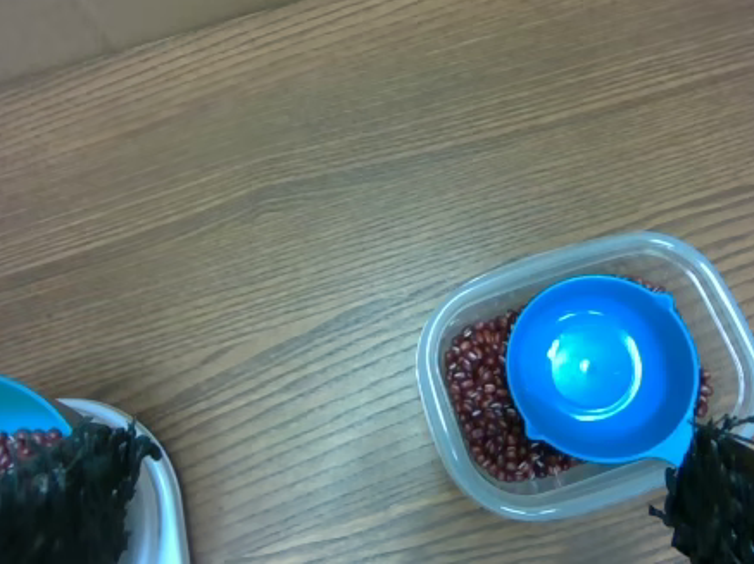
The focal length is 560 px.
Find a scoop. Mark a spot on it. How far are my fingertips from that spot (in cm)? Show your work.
Where the fingertips would meet: at (411, 456), depth ~ 9.5 cm
Scoop: at (599, 366), depth ~ 29.0 cm
Ahead = object depth - fingertip depth = 29.0 - 9.5 = 19.5 cm
Right of the fingertips ~ 9.7 cm
Down from the fingertips ~ 2.5 cm
Straight-line distance = sqrt(ahead**2 + right**2 + down**2) = sqrt(19.5**2 + 9.7**2 + 2.5**2) = 21.9 cm
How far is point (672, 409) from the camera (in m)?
0.260
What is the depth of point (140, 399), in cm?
34.5
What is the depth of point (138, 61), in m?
0.431
